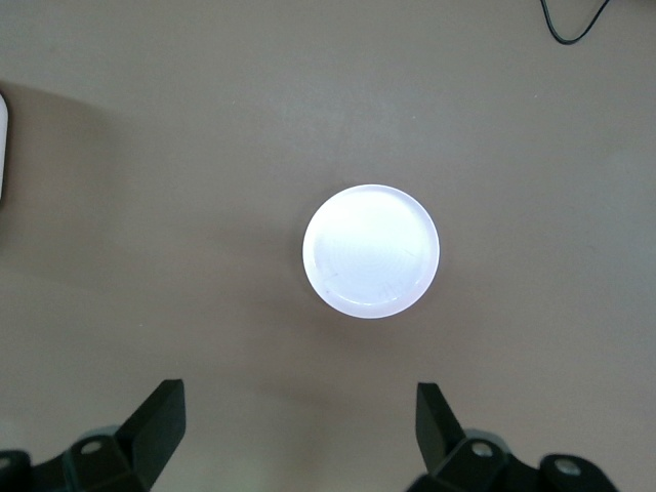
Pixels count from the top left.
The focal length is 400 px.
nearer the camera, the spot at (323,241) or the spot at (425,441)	the spot at (425,441)
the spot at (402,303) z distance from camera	22 in
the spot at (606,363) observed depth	22 in
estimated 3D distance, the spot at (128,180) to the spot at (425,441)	21 in
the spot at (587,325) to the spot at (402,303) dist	11 in
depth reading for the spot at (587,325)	22 in
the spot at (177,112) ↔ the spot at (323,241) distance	10 in
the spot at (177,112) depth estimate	21 in
